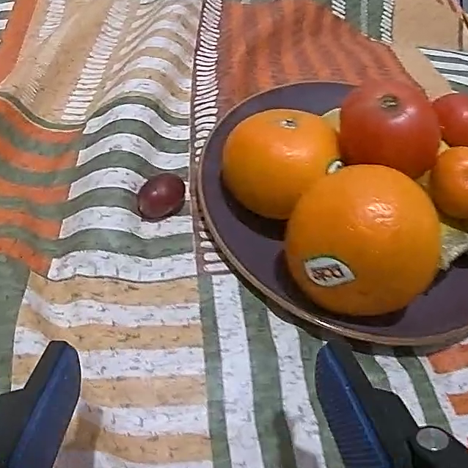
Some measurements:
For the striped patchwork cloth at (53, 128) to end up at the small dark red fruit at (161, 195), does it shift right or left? right
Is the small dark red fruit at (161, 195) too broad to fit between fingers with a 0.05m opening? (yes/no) No.
